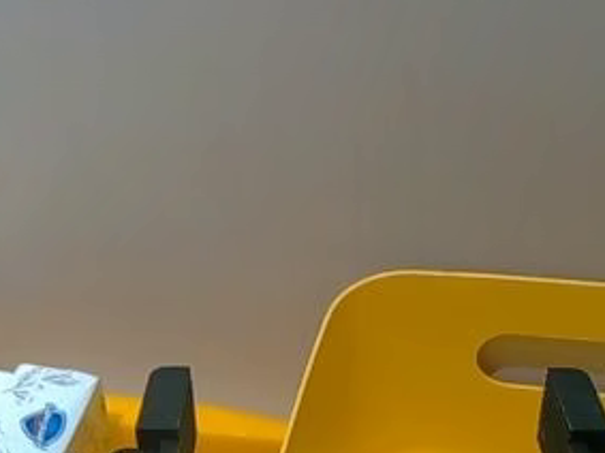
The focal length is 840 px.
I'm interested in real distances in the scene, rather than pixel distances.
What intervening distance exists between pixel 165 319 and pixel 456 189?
0.525ft

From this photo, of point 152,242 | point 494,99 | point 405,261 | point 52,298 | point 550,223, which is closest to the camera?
point 494,99

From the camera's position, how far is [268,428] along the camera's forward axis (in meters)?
0.35

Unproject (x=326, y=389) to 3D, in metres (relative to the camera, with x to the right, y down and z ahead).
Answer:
(0.009, 0.064, 0.329)

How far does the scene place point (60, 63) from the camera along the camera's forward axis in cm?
32.8

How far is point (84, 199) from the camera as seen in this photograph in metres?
0.37

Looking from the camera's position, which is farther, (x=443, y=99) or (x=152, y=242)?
(x=152, y=242)

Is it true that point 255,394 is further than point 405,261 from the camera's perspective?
Yes

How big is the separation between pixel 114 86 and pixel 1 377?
123mm

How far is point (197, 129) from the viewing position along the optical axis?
0.33m

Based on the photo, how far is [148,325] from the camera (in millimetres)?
410

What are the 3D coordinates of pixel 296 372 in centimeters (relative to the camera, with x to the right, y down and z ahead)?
(-0.3, 7.1, 40.5)

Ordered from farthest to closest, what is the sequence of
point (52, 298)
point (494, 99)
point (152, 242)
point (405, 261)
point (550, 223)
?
point (52, 298) > point (152, 242) > point (405, 261) > point (550, 223) > point (494, 99)

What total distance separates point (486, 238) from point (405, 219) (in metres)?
0.03

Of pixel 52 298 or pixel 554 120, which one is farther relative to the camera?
pixel 52 298

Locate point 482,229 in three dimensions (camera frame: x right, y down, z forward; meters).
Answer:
(0.071, 0.001, 0.332)

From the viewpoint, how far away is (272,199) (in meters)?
0.35

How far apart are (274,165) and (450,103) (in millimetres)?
75

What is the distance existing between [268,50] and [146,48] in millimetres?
47

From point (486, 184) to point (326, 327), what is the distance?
0.271 feet

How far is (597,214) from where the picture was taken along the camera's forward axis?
0.32 m

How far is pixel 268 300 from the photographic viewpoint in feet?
1.25

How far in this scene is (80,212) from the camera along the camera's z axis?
37.5 centimetres
